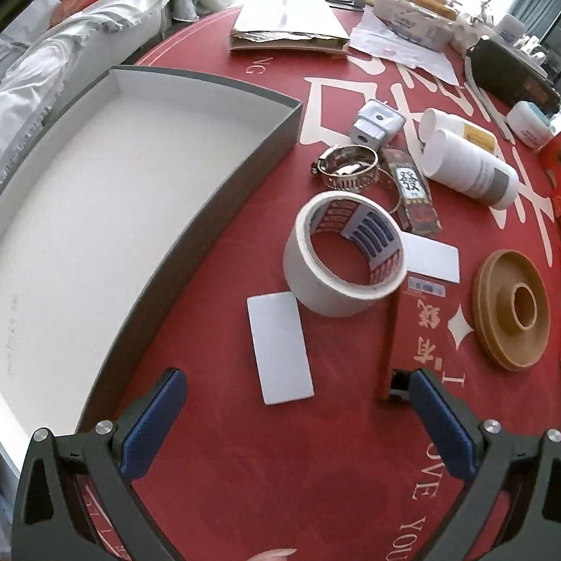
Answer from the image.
Which side of the image would the thin red box at pixel [395, 328] move toward on its way to the white card, the left or the right? Answer: left
Is the white card wider than 2 in across? Answer: nope
To get to the thin red box at pixel [395, 328] in this view, which way must the tan spool slide, left or right? Answer: left
